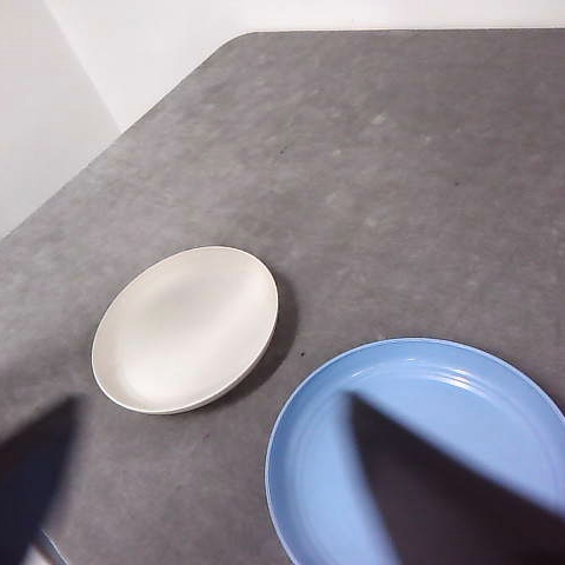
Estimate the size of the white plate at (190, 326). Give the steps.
Physical size: about 19.5 cm
Edges: (115, 400), (257, 259)
Size in pixels = sqrt((257 - 115)^2 + (400 - 259)^2) = 200 px
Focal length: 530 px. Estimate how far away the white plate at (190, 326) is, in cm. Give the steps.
Distance = focal length * physical size / size in pixels = 530 * 19.5 / 200 = 51.7 cm
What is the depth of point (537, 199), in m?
0.48
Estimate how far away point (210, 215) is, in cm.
65.4
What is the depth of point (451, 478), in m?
0.08
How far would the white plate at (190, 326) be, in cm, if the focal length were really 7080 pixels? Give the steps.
Distance = focal length * physical size / size in pixels = 7080 * 19.5 / 200 = 690.3 cm
